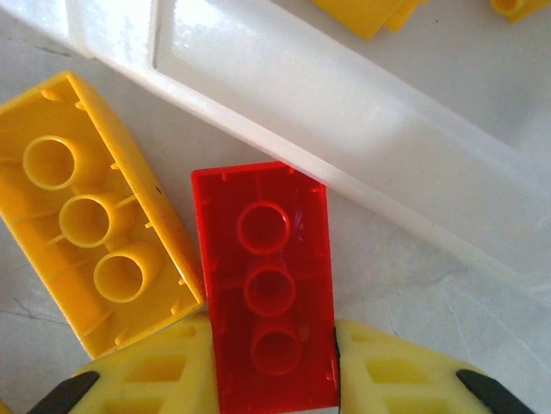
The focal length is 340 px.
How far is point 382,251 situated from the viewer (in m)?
0.108

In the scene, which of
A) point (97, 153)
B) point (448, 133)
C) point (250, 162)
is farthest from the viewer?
point (250, 162)

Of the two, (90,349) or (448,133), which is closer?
(448,133)

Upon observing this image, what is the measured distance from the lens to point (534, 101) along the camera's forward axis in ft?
0.336

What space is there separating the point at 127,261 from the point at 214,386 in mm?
38

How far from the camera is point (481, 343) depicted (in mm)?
112

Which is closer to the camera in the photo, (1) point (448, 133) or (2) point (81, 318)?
(1) point (448, 133)

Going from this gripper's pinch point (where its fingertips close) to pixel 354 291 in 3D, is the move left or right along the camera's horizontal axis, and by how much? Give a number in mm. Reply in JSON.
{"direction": "right", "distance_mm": 25}

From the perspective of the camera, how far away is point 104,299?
3.38 inches

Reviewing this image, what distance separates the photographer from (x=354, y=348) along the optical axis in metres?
0.071

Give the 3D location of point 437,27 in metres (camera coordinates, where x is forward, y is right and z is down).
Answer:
(0.098, 0.049, -0.053)

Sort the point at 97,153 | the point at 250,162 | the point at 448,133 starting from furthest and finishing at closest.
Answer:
the point at 250,162 → the point at 97,153 → the point at 448,133

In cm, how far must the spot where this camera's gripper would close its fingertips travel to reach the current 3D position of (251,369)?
1.3

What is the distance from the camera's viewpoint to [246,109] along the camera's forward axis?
67mm

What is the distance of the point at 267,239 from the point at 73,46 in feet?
0.192

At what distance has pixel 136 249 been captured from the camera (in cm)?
8.4

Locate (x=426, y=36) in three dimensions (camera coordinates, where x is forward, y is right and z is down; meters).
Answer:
(0.099, 0.046, -0.050)

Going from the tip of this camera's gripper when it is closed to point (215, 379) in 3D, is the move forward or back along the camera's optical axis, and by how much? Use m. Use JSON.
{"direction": "back", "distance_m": 0.023}

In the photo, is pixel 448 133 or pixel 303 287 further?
pixel 303 287

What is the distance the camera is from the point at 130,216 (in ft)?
0.277

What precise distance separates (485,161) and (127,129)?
3.61 inches

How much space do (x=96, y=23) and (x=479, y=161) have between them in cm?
7.4

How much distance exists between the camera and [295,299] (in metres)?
0.083

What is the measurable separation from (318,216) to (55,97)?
6.8 centimetres

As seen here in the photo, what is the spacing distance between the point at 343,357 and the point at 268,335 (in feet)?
0.069

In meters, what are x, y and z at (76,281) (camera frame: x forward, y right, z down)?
(0.084, -0.049, 0.018)

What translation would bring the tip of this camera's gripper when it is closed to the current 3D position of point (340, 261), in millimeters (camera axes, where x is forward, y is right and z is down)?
(15, 20, -18)
